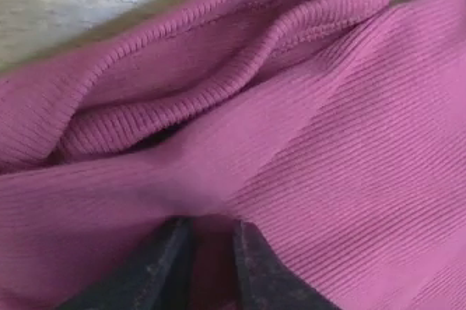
Tool tip moves 1 cm along its heading. Still short of the ribbed cloth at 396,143 afterwards? (yes/no)
Yes
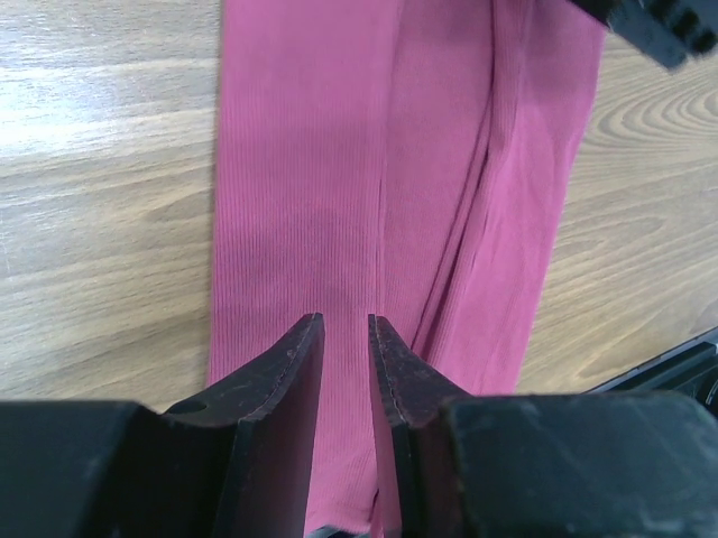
Tool tip moves 4.6 cm along its heading. Still short of the ribbed cloth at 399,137 afterwards? (yes/no)
Yes
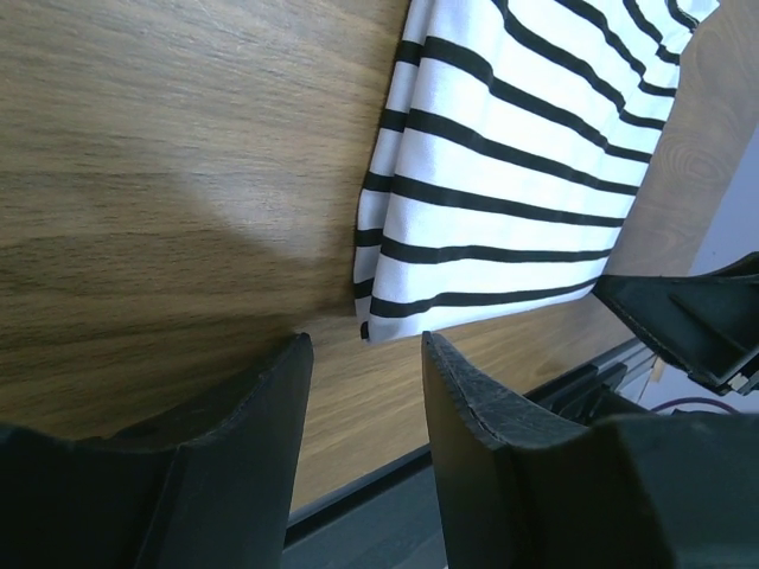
Tool tip moves 15 cm along its heading. Still short of the striped cloth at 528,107 afterwards? (yes/no)
No
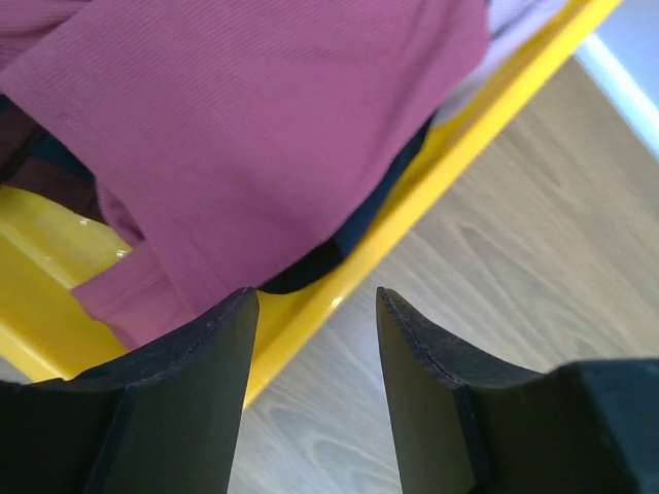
Tool tip moves 11 cm along its heading. Still short of the ribbed cloth at 234,126 afterwards? (yes/no)
No
